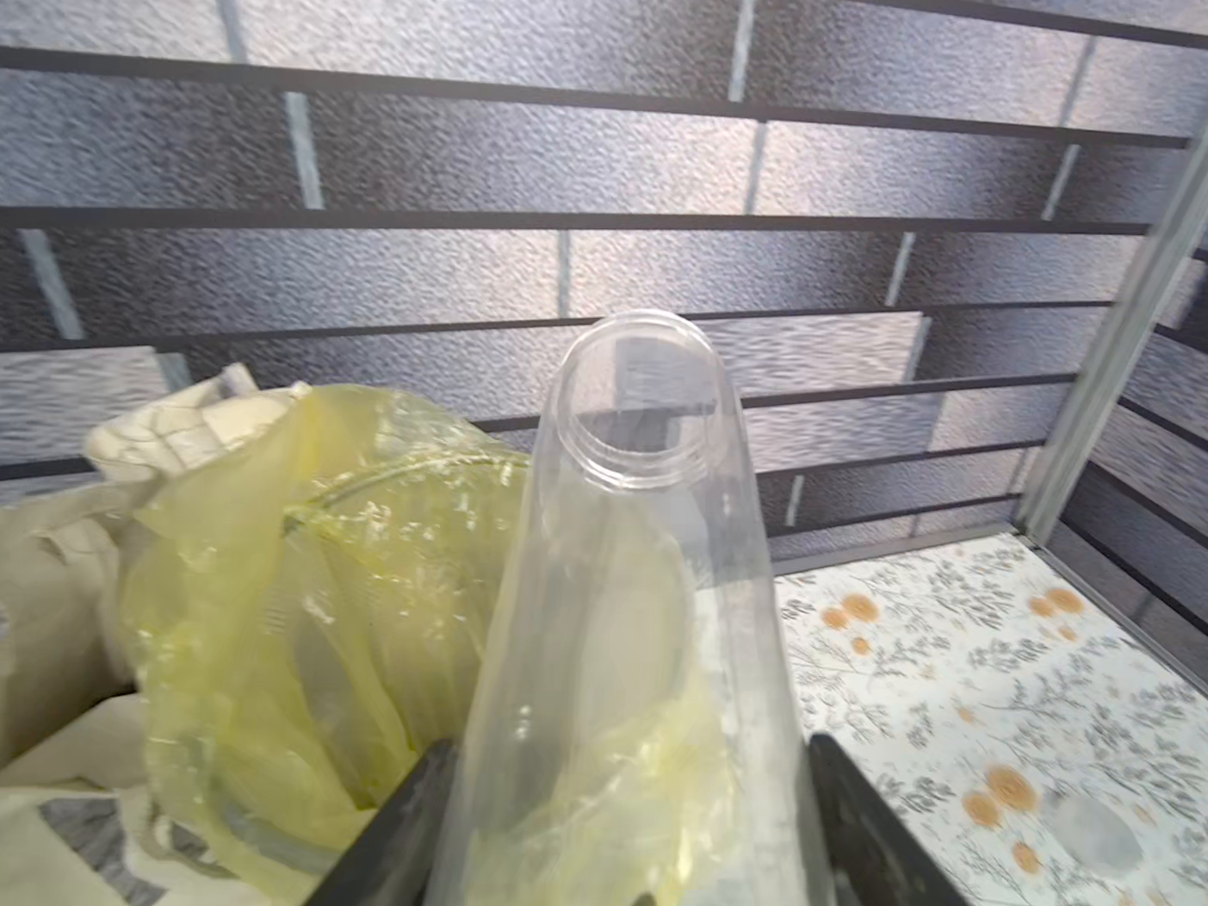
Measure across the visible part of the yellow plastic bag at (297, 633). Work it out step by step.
Real size ≈ 21.4 cm
Edges: (236, 873), (360, 387)
Apparent size = √((360 - 236)² + (873 - 387)²) = 502 px
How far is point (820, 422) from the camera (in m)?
0.672
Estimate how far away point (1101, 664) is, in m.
0.628
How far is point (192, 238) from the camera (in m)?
0.401
